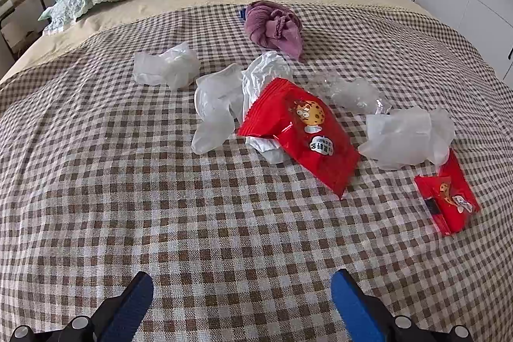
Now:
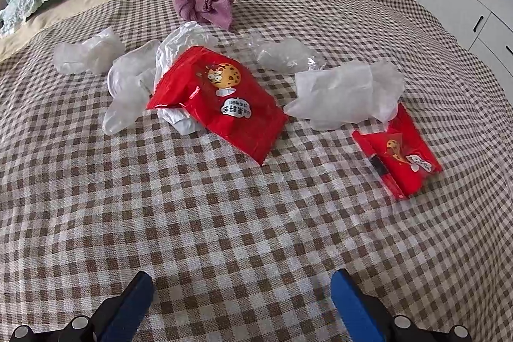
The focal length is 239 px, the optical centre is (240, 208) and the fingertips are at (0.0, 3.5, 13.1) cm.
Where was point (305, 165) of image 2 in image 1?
[374, 201]
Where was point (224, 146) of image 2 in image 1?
[309, 179]
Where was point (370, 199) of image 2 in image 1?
[423, 234]
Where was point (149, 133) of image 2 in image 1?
[238, 158]
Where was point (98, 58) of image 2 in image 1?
[177, 74]
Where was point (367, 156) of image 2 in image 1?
[423, 196]
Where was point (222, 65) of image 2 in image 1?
[308, 102]
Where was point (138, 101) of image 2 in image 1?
[225, 125]
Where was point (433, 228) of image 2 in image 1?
[469, 261]
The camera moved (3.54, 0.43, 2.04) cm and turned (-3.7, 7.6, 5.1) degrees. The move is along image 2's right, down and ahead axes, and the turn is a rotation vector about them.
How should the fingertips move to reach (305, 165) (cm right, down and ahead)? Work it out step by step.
In image 1: (374, 201)
Lens distortion: too large to triangulate
Depth by eye ≈ 15.5 cm
Right of the camera ≈ 4.4 cm
Down from the camera ≈ -2.9 cm
Offset = (right, down, depth) − fingertips = (4.4, -2.9, 15.5) − (0.0, 3.5, 13.1) = (4.4, -6.4, 2.4) cm
Would closing now pinch that exact spot? no
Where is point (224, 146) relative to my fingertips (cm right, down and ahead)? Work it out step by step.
In image 1: (309, 179)
Lens distortion: small
Without the rotation = (309, 179) rotated by (3.7, -7.6, -5.1) degrees = (273, 160)
Shift in x = 273 − 224 = 49 px
Pixels from centre = 273 − 240 = 33 px
Depth = (focal length × move right − pixels from centre × move ahead) ÷ shift = (239 × 3.54 − 33 × 2.04) ÷ 49 = (846.06 − 67.32) ÷ 49 = 778.74 ÷ 49 = 15.9 cm
Right of the camera ≈ -1.1 cm
Down from the camera ≈ -4.3 cm
Offset = (right, down, depth) − fingertips = (-1.1, -4.3, 15.9) − (0.0, 3.5, 13.1) = (-1.1, -7.8, 2.8) cm
Would closing now pinch that exact spot? no
